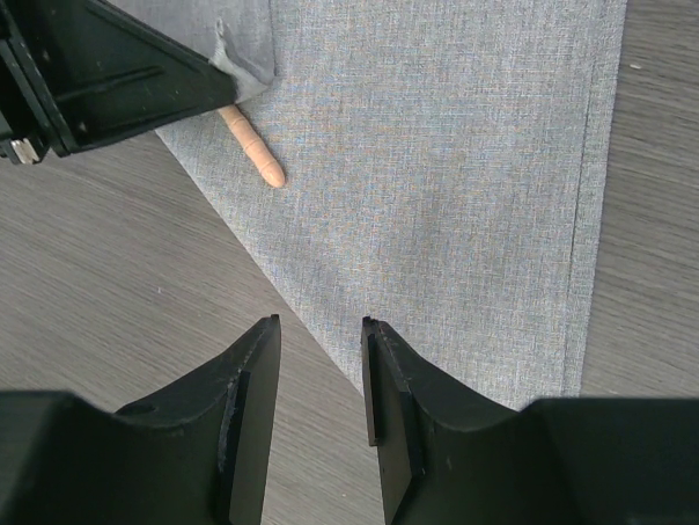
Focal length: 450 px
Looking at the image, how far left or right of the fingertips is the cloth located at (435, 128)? 5.5 cm right
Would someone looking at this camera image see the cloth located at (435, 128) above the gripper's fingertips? yes
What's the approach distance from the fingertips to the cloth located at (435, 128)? 12.1 cm
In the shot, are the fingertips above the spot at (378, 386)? yes
